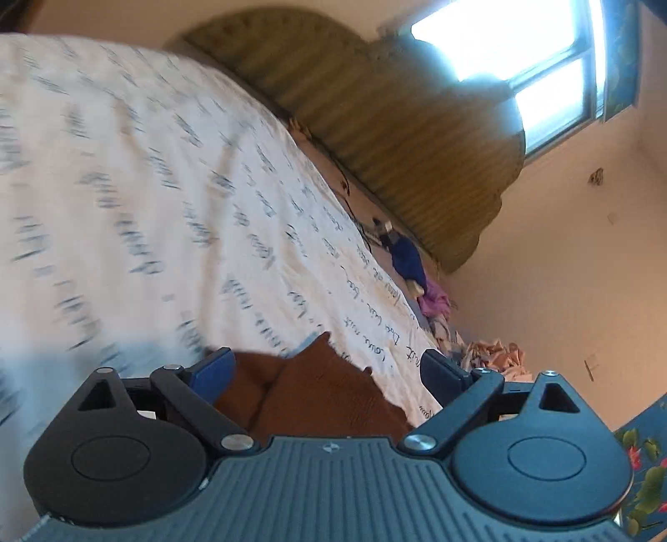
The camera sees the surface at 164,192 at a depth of 21.2 cm.
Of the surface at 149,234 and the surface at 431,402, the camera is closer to the surface at 149,234.
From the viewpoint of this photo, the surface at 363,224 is 88.6 cm away.
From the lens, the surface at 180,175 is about 23.4 cm away.
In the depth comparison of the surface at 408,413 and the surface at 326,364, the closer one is the surface at 326,364.
